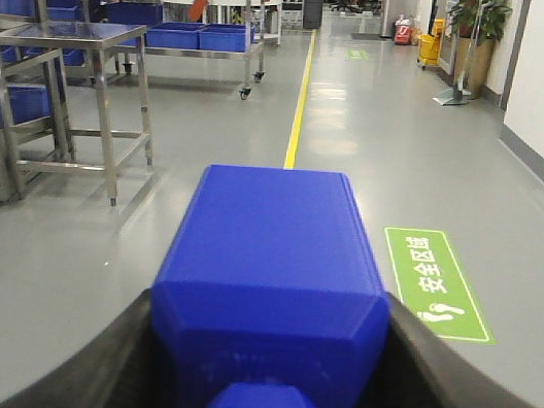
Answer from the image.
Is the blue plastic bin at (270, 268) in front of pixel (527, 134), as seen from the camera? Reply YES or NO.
YES
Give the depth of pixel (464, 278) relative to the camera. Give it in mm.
approx. 1983 mm
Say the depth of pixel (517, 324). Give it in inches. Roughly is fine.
approx. 68 in
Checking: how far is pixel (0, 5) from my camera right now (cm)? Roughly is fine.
approx. 241 cm
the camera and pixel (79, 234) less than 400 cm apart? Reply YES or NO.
YES
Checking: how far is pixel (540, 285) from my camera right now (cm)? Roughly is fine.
approx. 196 cm
